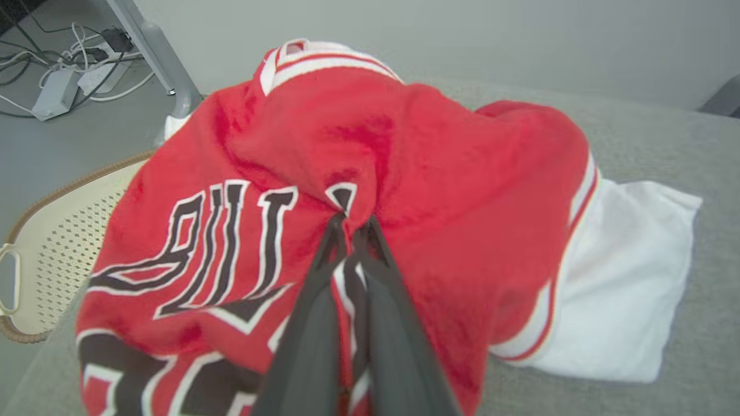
1. Could you check which is nearer to the camera, the surface at 245,236 or the surface at 226,55?
surface at 245,236
2. At what distance from the camera does the surface at 658,385 appear (centimeters)?
11.6
3. By what amount is the surface at 85,14 deeper than the surface at 685,141 (centimeters)?
91.2
4. How far does the surface at 624,81 sit from the surface at 245,236 (centimeters)?
56.9
5. How far is the surface at 85,14 to the surface at 685,141 (centimeters)?
177.5
6. closer to camera: the surface at 624,81 or the surface at 692,144?
surface at 692,144
